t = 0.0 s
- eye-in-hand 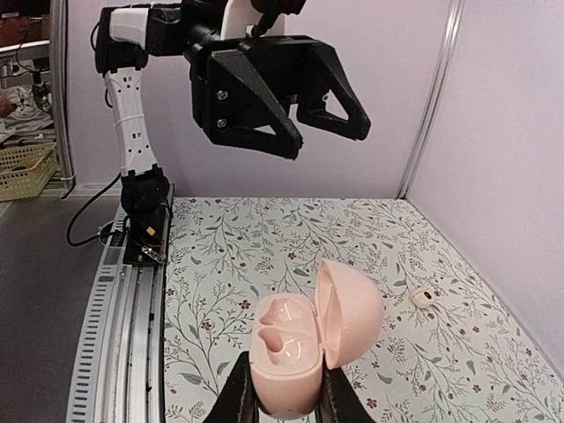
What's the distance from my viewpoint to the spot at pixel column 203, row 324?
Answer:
That's 16.9 inches.
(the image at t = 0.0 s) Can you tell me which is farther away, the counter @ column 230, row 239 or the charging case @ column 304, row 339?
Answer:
I think the counter.
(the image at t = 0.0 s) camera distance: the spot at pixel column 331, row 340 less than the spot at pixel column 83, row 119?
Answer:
yep
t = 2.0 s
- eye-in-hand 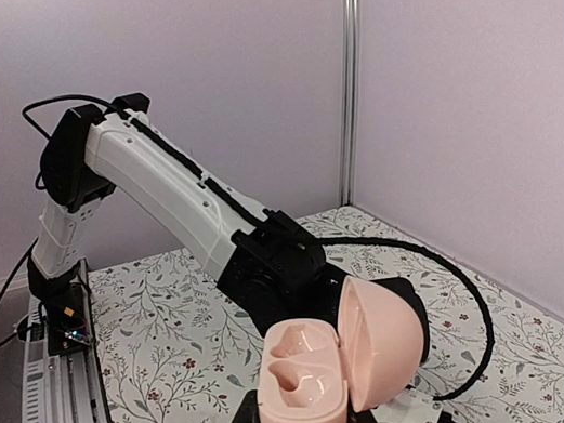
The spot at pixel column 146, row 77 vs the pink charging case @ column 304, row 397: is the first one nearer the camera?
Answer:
nope
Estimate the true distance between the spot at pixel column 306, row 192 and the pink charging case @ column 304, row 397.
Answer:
Straight line: 37.6 inches.
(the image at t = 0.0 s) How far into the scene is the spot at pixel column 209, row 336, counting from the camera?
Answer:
Estimated at 16.2 inches.
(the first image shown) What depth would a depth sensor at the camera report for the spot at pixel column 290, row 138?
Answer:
Its depth is about 6.1 inches.
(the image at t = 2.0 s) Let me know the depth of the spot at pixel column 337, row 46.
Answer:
The spot at pixel column 337, row 46 sits about 35.7 inches away.
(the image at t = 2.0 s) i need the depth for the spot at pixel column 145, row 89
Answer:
Estimated at 28.3 inches.
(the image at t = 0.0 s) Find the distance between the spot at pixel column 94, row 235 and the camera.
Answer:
Roughly 21.4 inches from the viewpoint.
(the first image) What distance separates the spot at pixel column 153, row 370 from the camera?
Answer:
Looks like 13.5 inches.
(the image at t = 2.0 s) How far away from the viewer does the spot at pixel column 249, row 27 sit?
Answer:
Its depth is about 30.7 inches.
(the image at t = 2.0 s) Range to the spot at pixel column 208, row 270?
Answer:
Maybe 11.6 inches.
